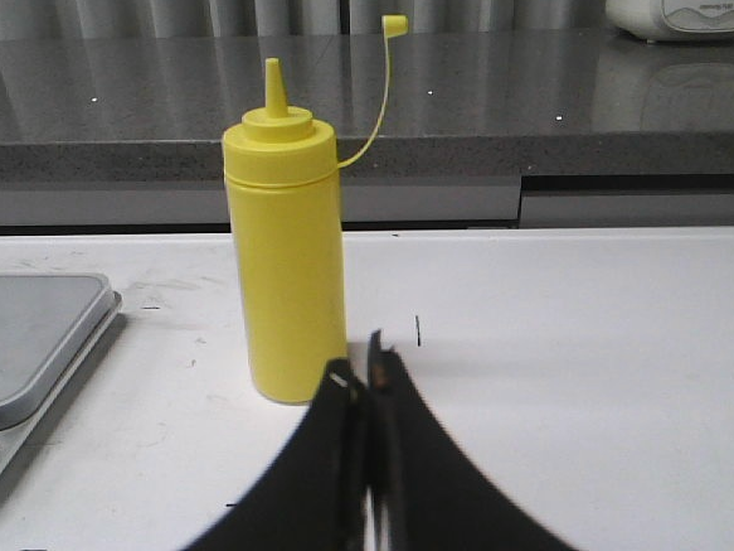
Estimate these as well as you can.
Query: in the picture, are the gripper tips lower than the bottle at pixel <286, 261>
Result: Yep.
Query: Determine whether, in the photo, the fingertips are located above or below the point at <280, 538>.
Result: In the photo, the fingertips are above the point at <280, 538>.
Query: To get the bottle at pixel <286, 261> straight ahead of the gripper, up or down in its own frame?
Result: To aim directly at the bottle at pixel <286, 261>, the end effector must shift, in its own frame, down.
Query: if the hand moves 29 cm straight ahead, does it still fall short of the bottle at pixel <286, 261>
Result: nope
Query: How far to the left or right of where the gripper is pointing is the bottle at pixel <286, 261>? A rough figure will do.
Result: The arm's lateral step to align the jaws with the bottle at pixel <286, 261> is 4 cm to the left.
